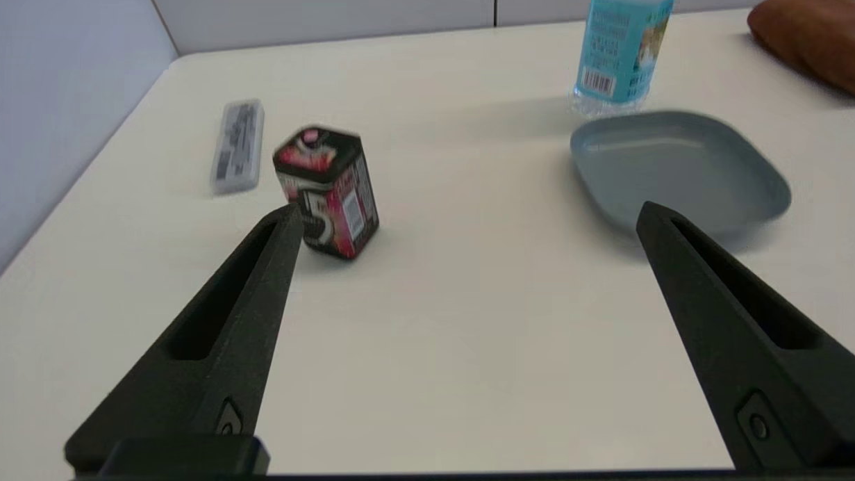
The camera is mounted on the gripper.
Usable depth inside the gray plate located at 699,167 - 0.8 inches
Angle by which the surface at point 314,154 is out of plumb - 89°
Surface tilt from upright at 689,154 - 85°
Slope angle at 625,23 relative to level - 90°
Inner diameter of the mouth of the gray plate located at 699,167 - 5.3 inches
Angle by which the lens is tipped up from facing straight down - 43°
